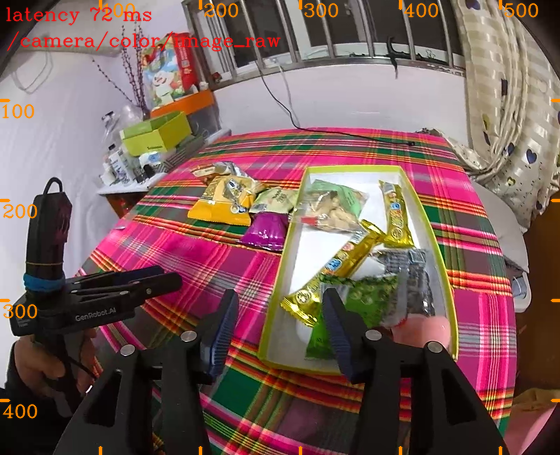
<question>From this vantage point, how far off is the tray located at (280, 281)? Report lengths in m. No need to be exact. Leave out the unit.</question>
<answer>0.19</answer>
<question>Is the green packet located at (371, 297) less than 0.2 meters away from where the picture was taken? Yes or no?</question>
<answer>Yes</answer>
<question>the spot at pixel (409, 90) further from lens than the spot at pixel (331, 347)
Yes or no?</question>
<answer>Yes</answer>
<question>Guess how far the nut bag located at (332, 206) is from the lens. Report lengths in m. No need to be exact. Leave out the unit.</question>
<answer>0.23</answer>
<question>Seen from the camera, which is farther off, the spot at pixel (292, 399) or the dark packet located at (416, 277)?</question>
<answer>dark packet located at (416, 277)</answer>
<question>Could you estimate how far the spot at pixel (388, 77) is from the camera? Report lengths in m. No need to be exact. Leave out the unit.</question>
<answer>0.49</answer>
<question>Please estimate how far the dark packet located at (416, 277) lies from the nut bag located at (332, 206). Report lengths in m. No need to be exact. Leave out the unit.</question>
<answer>0.12</answer>
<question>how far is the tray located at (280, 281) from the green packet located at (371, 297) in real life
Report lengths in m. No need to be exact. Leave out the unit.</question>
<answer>0.08</answer>
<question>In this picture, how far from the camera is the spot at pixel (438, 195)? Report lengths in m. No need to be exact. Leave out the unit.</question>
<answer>0.27</answer>
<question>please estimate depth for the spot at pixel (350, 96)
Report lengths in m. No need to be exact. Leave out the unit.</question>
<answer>0.60</answer>
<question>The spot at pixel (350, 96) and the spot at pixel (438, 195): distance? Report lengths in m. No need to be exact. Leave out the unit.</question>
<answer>0.54</answer>
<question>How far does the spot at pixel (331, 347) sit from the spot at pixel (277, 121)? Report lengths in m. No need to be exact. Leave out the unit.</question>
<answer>0.85</answer>
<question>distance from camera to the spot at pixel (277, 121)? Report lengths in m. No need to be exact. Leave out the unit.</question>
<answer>0.79</answer>
